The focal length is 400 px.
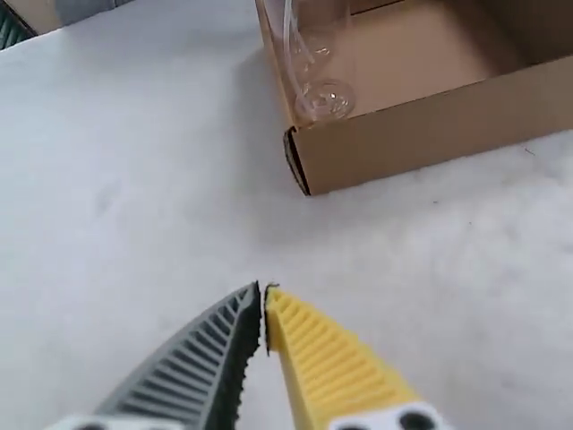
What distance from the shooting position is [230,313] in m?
0.114

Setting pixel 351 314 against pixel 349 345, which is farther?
pixel 351 314

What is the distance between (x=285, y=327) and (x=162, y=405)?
39mm

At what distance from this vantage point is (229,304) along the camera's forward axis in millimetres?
119

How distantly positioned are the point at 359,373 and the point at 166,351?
0.151ft

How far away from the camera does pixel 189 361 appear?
0.094 m

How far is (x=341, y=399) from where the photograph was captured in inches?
3.40

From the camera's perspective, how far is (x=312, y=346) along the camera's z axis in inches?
4.08

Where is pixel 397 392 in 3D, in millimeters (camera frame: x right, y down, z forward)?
(23, 38, 87)

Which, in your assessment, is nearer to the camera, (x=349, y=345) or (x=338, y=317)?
(x=349, y=345)

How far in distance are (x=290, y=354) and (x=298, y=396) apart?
0.46 inches

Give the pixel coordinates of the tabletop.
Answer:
(135, 179)

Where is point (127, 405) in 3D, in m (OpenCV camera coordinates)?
(-0.032, 0.038, 0.082)

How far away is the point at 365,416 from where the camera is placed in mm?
79

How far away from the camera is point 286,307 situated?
120 millimetres

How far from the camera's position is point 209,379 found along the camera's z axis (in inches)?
3.53

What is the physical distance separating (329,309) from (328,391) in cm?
12.3
